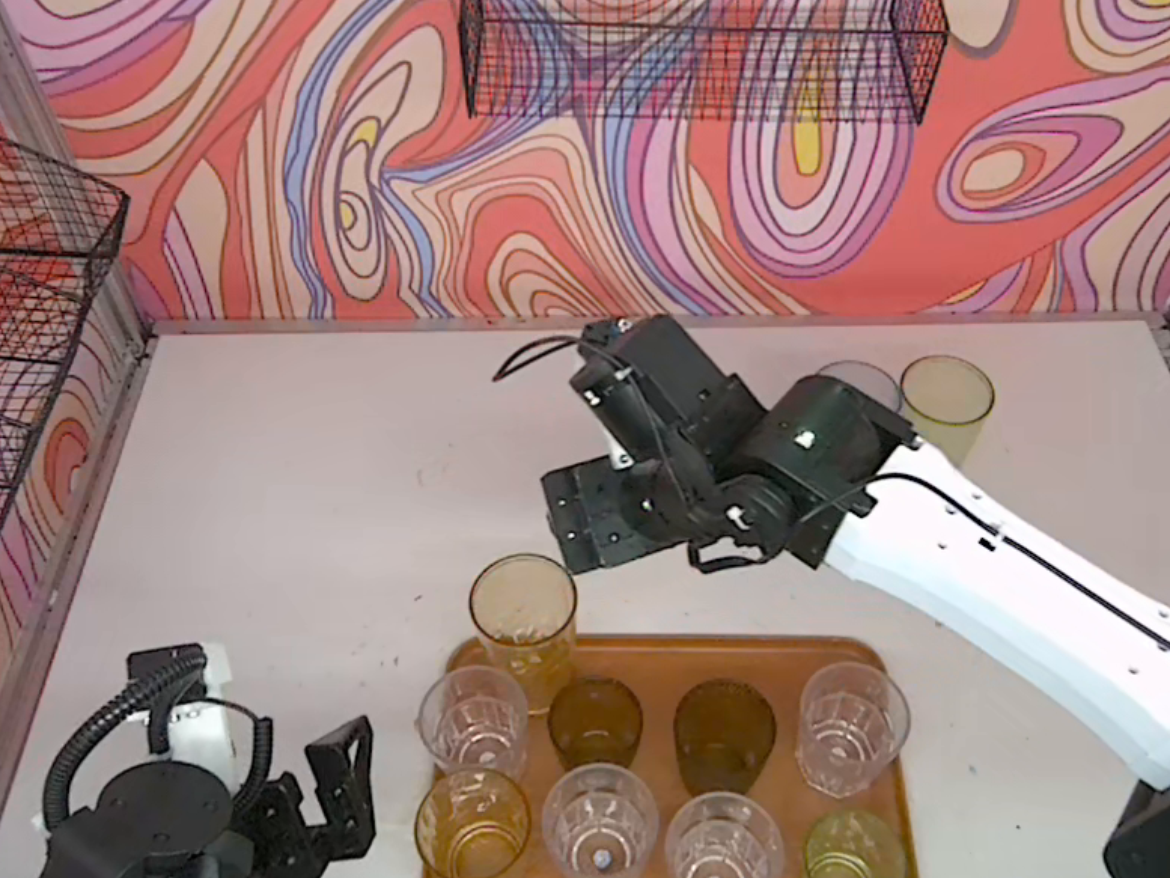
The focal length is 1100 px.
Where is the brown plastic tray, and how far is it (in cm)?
(714, 833), 82.3 cm
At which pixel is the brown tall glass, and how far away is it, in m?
(723, 729), 0.856 m
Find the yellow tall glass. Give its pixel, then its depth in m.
(520, 603), 0.841 m
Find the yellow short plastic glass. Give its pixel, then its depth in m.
(472, 826), 0.870 m
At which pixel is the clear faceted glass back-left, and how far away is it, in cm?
(478, 719), 91.2 cm
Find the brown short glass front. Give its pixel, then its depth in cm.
(591, 719), 85.8 cm
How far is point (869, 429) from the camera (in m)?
0.531
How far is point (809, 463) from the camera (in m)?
0.515
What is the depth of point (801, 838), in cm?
79.4
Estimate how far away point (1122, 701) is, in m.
0.472
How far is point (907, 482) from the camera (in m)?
0.485
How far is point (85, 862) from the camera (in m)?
0.456
